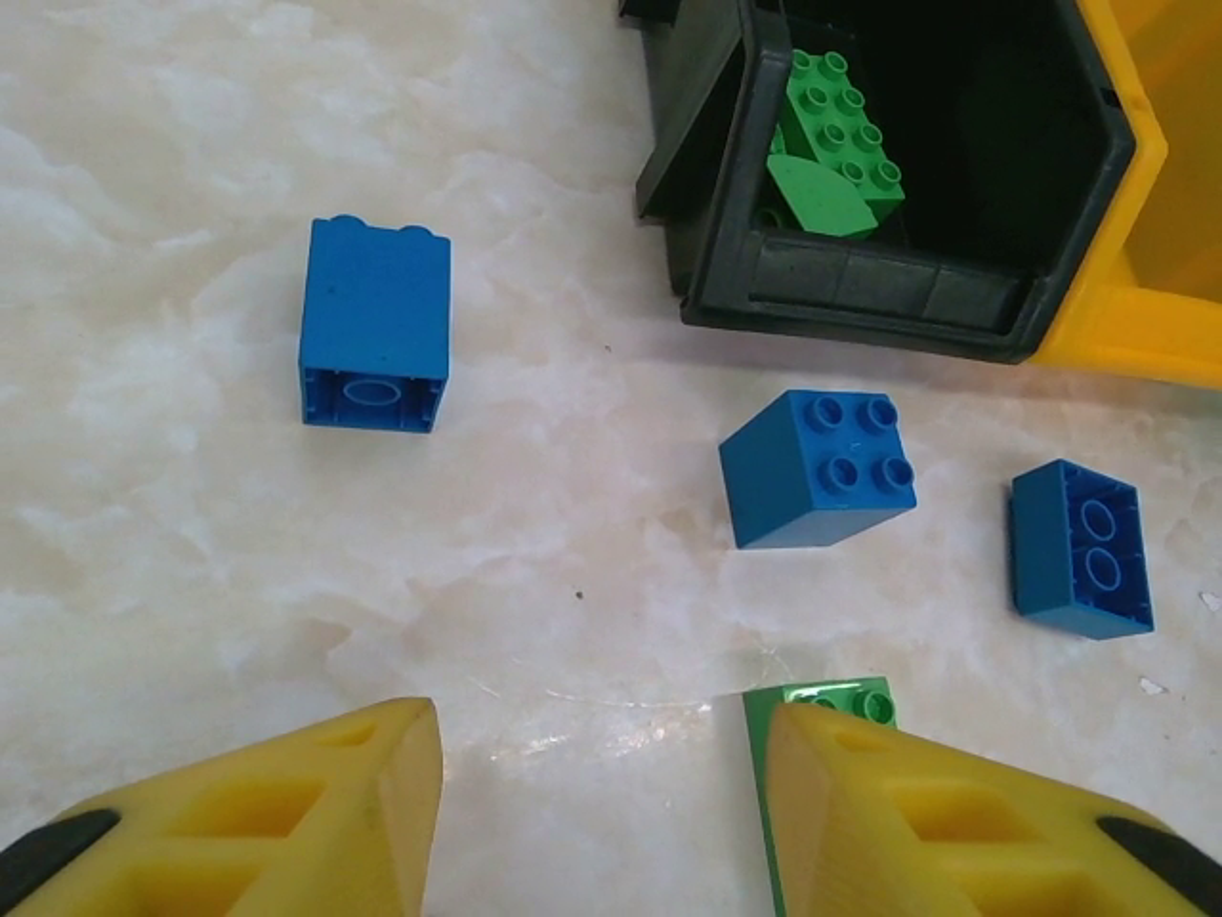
**I'm wondering whether the tall blue brick near (1075, 516) is less wide than 0.9 in. Yes or no?**
no

**From where this photo was taken, how far away is the green brick near (825, 125)? Roughly is fine.**
10 in

**Measure the tall blue brick near (1075, 516) to the black container near (990, 96), straight line. Roughly is fine.**
6 in

**Estimate the distance from the camera to the black container. Roughly is fine.**
10 in

